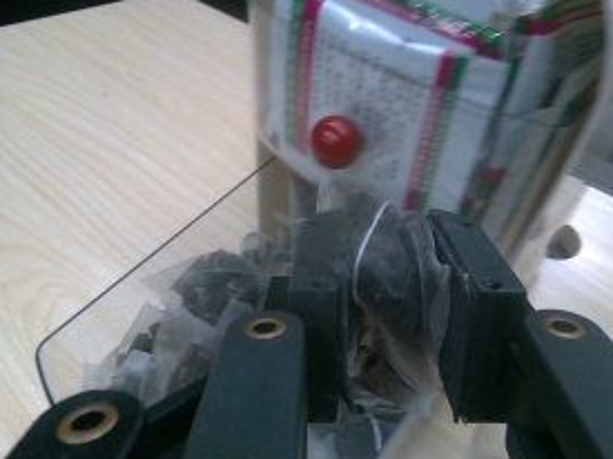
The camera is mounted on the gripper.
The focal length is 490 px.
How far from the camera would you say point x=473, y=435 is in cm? 22.6 centimetres
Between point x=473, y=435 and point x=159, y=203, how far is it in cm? 23.6 centimetres
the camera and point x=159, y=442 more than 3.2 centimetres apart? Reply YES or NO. YES
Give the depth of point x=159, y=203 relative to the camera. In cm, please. 33.2 centimetres
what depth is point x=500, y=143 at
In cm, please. 13.4 centimetres
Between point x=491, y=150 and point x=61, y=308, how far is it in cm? 23.6 centimetres
